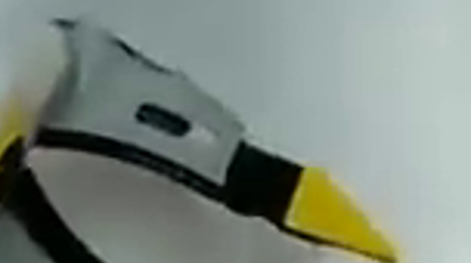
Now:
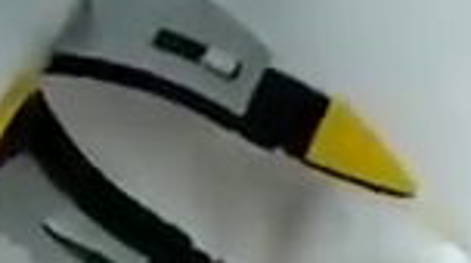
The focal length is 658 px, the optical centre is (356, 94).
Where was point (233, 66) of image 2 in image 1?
[212, 139]
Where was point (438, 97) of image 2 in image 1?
[409, 184]
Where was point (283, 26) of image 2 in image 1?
[259, 123]
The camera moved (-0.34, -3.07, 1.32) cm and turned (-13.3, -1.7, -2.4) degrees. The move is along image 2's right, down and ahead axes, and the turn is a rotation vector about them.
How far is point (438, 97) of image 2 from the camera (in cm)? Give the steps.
In image 1: (409, 184)
Lens distortion: small
Corrected for the turn = (409, 184) rotated by (13.3, 1.7, 2.4) degrees = (428, 33)
Shift in y = 33 - 97 = -64 px
Pixels from centre = 33 - 94 = -61 px
Depth = (focal length * move down - pixels from centre * move ahead) / shift = (658 * (-3.07) - (-61) * 1.32) / (-64) = (-2020.06 - (-80.52)) / (-64) = -1939.54 / (-64) = 30.3 cm
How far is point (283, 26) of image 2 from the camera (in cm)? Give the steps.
In image 1: (259, 123)
Lens distortion: small
Corrected for the turn = (259, 123) rotated by (13.3, 1.7, 2.4) degrees = (280, -35)
Shift in y = -35 - 26 = -61 px
Pixels from centre = -35 - 94 = -129 px
Depth = (focal length * move down - pixels from centre * move ahead) / shift = (658 * (-3.07) - (-129) * 1.32) / (-61) = (-2020.06 - (-170.28)) / (-61) = -1849.78 / (-61) = 30.3 cm
